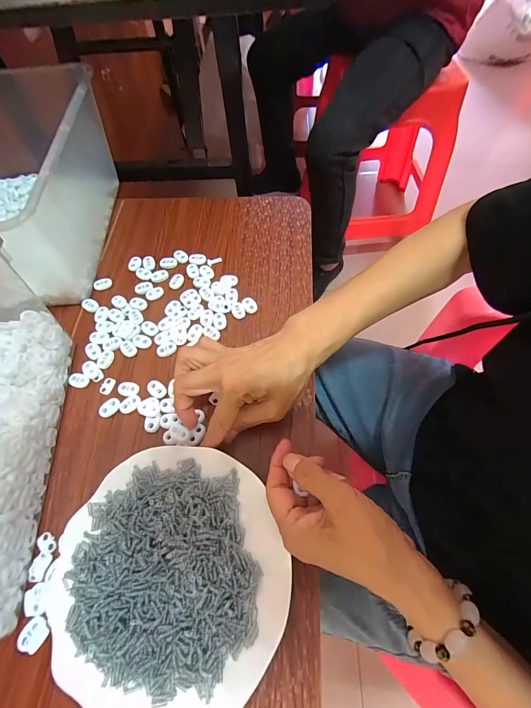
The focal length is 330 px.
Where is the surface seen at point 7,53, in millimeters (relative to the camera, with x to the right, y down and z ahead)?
(-390, -454, 489)

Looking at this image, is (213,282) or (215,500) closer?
(215,500)

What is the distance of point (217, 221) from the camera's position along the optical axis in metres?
0.472

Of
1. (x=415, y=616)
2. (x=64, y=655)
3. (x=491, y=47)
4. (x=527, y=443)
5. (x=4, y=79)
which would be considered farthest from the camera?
(x=491, y=47)

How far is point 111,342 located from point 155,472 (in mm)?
167

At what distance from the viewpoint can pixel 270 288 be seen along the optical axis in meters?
0.417

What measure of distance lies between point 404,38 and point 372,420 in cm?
74.2

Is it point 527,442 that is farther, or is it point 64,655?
point 527,442

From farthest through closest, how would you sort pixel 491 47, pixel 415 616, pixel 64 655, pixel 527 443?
pixel 491 47 > pixel 527 443 > pixel 64 655 > pixel 415 616

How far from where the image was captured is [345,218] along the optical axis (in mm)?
845

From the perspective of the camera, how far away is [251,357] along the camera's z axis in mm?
297

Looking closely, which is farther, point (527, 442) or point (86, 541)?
point (527, 442)

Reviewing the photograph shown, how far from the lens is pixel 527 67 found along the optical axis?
1.573 meters

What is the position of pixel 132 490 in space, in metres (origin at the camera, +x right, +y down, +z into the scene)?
(-0.117, 0.120, 0.291)

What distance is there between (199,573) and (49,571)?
13.1cm

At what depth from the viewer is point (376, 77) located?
64.8 cm

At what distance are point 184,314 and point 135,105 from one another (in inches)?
62.47

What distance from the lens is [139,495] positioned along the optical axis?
0.289 m

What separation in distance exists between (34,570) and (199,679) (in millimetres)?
164

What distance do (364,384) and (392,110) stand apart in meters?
0.581

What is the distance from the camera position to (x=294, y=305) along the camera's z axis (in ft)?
1.324

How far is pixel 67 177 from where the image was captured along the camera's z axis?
1.619 feet

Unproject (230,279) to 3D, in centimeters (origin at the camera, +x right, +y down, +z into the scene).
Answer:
(-4.4, -9.4, 41.0)
